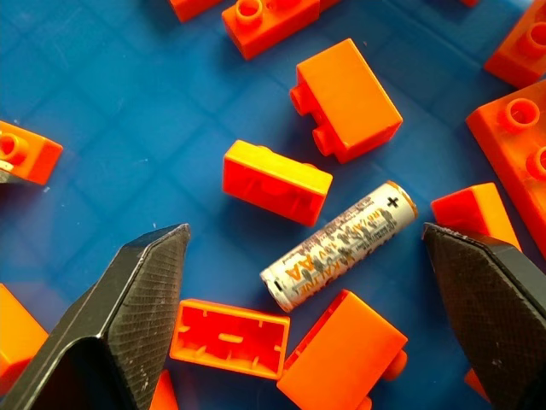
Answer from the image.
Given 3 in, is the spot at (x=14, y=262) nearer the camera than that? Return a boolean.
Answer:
false
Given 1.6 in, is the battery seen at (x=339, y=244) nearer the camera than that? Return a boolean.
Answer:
false
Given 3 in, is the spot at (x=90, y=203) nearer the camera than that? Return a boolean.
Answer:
false
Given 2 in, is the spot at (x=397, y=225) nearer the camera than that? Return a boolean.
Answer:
false
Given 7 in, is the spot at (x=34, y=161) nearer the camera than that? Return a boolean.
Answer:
true
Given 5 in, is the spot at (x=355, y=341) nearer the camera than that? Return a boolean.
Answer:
true
